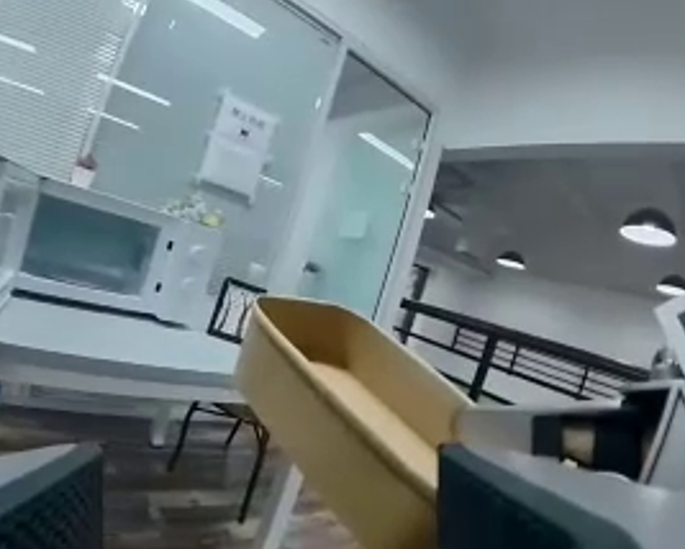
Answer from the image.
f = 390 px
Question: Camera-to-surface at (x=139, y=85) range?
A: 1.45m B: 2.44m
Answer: A

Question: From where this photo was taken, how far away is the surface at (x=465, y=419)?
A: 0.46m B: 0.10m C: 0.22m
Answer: C

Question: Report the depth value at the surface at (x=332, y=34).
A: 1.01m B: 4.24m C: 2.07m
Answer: C

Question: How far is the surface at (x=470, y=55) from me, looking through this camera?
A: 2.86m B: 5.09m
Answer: A

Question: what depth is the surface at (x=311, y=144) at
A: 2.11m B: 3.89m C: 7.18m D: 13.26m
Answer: A

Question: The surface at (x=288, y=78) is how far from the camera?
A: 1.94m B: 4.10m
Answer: A

